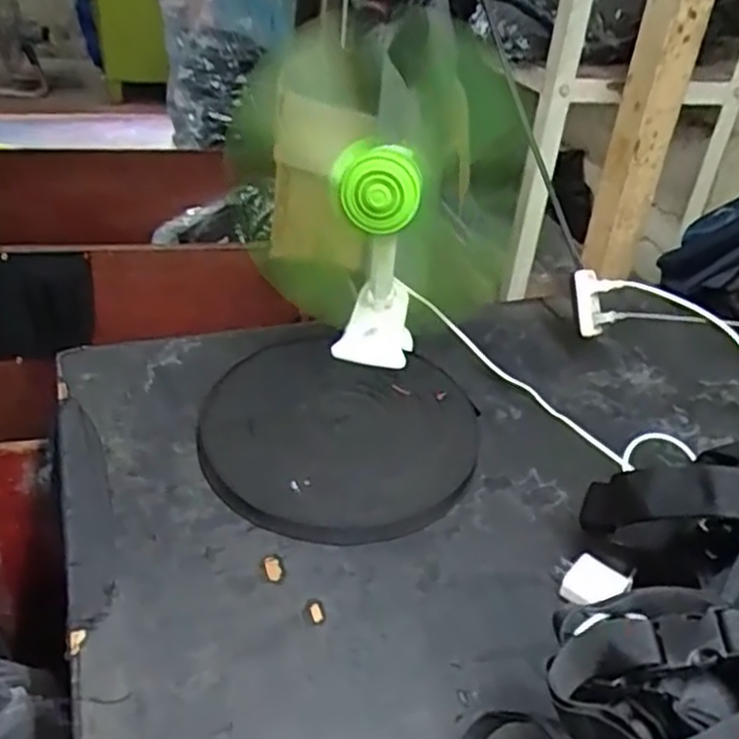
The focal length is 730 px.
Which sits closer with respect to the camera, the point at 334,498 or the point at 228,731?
the point at 228,731

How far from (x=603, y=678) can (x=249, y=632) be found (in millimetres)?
270

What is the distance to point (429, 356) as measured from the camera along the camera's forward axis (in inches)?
34.58

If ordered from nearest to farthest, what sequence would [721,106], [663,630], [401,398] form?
1. [663,630]
2. [401,398]
3. [721,106]

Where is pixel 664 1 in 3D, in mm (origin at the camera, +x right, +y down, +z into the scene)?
(423, -528, 1048)

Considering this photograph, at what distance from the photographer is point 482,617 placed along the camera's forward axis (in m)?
0.601

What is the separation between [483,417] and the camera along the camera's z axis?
813 millimetres

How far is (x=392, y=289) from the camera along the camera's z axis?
843 millimetres

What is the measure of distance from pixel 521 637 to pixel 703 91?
119.9 centimetres

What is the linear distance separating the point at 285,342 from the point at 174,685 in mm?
410

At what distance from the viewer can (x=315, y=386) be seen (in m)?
0.784

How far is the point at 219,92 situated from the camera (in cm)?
217.0

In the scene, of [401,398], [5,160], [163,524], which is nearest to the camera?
[163,524]

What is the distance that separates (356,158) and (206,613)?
0.413m

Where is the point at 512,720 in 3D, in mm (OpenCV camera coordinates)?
(95, 233, 485)

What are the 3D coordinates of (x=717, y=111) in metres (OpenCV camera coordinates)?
(0.656, -0.487, 1.379)

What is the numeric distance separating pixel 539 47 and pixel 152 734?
1.233m

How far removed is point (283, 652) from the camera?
0.553 metres

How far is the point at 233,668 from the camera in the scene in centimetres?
53.7

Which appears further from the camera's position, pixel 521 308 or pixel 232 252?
pixel 232 252

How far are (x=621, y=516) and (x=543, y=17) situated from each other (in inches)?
40.75

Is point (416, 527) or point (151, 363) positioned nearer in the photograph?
point (416, 527)

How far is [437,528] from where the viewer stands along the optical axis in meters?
0.670
